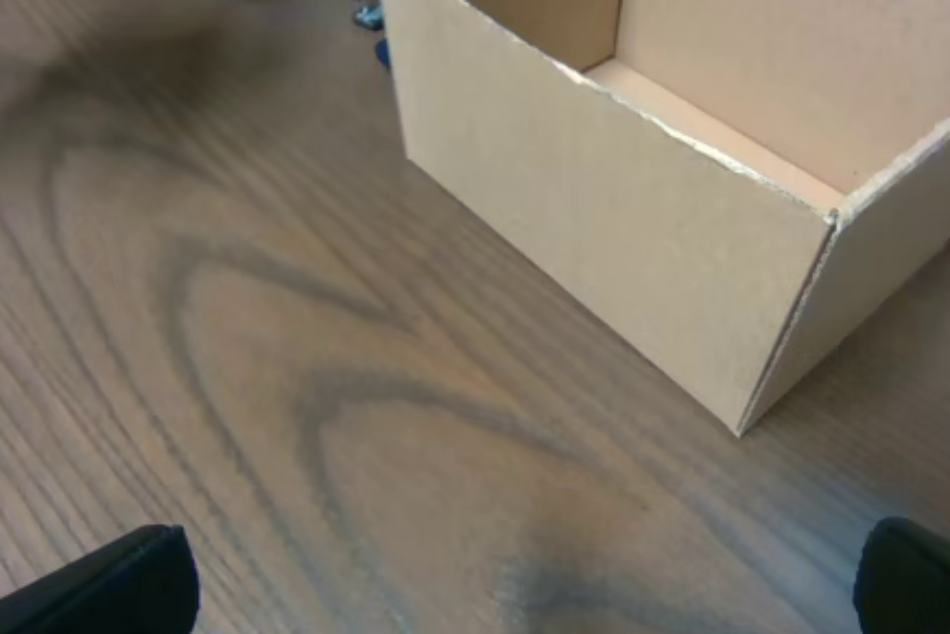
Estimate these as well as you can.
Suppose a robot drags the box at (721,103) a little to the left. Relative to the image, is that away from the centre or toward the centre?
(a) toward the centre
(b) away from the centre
a

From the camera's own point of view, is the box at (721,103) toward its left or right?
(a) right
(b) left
a

